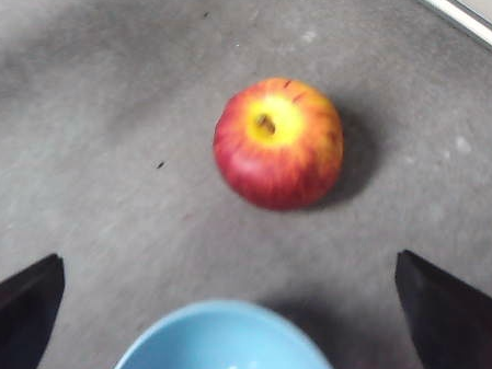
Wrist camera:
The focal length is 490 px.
The gripper must shift which way to line up with the apple, left or right?
right

Please estimate the fingertips' distance from the bowl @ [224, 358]. Report lengths in centimetres. Round it. Write numbers in words.
sixteen centimetres

How far must the jaws travel forward to reach the level of the apple, in centimetres? Round it. Write numbers in words.
fourteen centimetres

